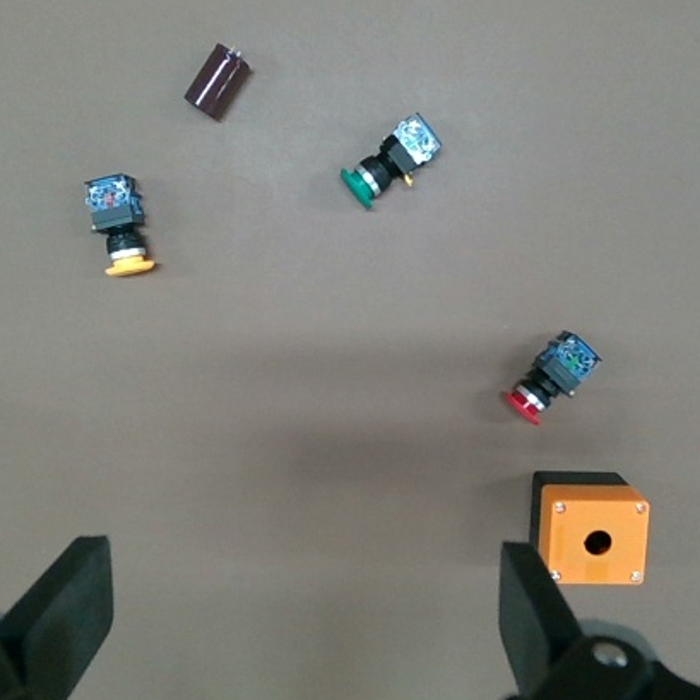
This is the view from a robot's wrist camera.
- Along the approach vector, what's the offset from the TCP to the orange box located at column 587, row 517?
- About 342 millimeters
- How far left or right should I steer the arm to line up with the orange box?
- Right: 198 millimeters
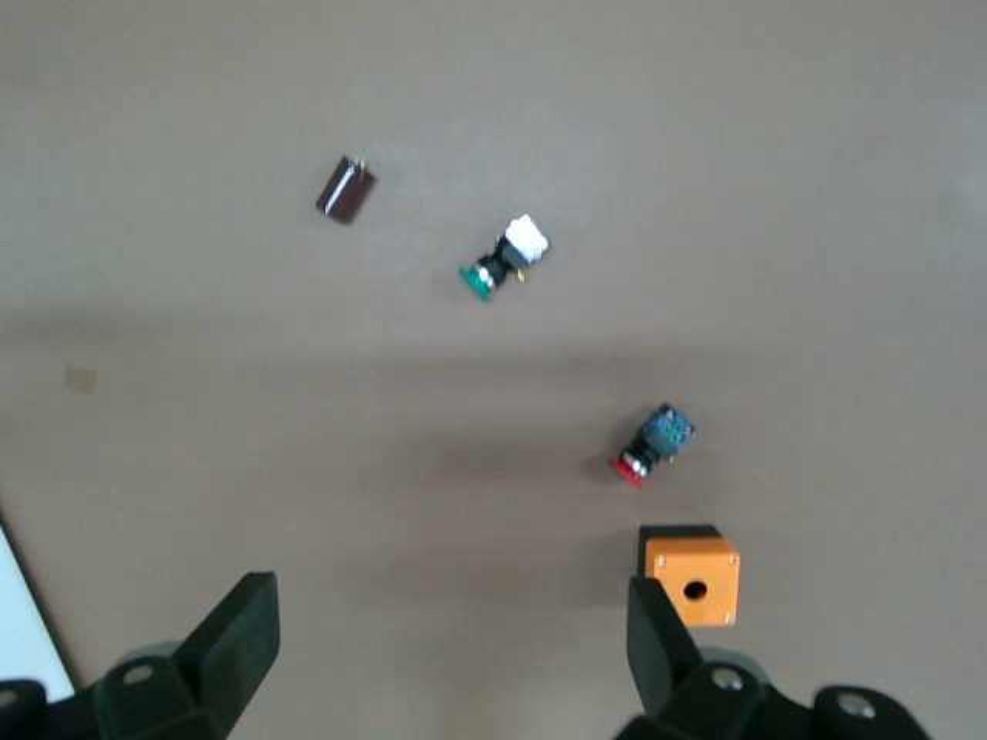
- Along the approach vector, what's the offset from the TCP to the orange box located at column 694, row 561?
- About 354 millimeters
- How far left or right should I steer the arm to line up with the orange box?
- Right: 192 millimeters
